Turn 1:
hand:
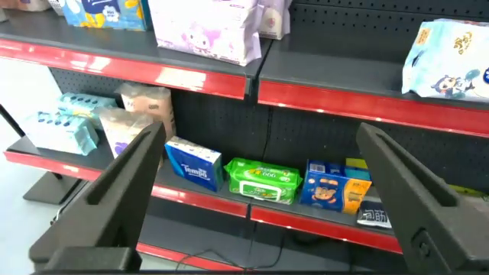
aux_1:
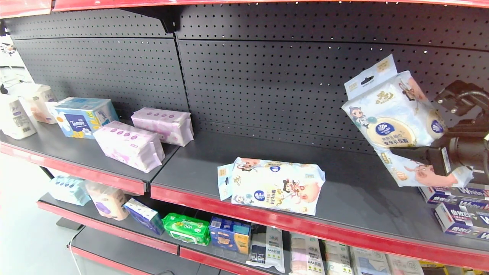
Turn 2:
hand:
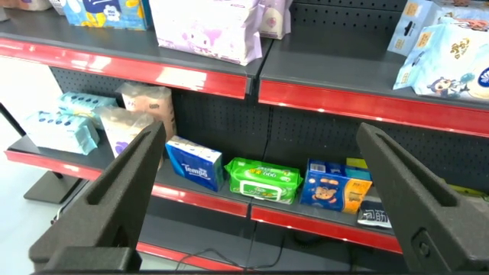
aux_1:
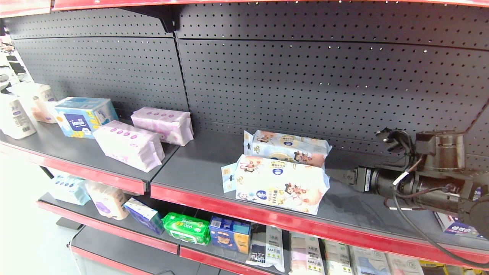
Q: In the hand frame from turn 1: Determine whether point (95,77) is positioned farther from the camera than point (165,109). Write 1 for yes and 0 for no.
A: 1
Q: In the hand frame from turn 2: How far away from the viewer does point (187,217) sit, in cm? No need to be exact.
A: 98 cm
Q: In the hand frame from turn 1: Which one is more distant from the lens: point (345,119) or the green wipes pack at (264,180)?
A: point (345,119)
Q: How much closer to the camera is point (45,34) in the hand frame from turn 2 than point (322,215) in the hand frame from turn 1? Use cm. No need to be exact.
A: 14 cm
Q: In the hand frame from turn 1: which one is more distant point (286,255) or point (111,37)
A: point (286,255)
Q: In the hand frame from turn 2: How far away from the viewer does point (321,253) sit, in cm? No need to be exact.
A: 92 cm
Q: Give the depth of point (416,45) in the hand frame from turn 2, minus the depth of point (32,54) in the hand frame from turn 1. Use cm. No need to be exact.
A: -14 cm
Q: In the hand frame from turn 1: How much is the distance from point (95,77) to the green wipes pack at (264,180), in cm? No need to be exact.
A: 67 cm
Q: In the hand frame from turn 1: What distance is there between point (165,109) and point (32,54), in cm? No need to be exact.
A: 30 cm
